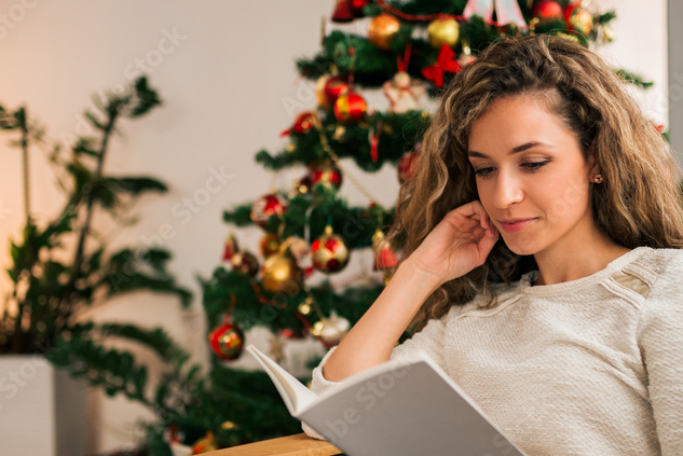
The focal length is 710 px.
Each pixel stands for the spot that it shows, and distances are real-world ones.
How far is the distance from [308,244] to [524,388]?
738 millimetres

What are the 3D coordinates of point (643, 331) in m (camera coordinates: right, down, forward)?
(0.42, 0.14, 0.94)

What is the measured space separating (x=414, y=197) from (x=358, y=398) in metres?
0.66

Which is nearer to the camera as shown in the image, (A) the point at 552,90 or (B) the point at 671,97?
(A) the point at 552,90

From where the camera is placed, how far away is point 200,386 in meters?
2.10

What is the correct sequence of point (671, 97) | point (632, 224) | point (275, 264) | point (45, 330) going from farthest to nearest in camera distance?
point (45, 330) → point (671, 97) → point (275, 264) → point (632, 224)

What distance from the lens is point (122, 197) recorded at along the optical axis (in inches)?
113

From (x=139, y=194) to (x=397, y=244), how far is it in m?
1.65

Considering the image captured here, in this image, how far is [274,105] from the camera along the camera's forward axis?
9.16 ft

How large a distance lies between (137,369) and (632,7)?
2.08 m

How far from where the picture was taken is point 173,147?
9.32ft

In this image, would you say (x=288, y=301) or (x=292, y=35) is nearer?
(x=288, y=301)

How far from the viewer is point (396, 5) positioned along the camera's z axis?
166 centimetres

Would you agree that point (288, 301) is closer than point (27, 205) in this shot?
Yes

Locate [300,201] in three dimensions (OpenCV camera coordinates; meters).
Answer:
(-0.09, -0.06, 1.62)

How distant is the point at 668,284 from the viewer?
0.96 m

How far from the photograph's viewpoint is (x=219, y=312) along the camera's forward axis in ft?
5.82

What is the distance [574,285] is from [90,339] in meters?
1.89

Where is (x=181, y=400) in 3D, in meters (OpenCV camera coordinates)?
(-0.52, 0.56, 2.34)

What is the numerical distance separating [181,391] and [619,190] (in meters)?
2.07

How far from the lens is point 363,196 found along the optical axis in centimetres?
270

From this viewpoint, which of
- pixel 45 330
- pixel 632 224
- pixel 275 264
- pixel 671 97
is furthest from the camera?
pixel 45 330

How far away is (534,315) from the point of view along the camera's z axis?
109cm
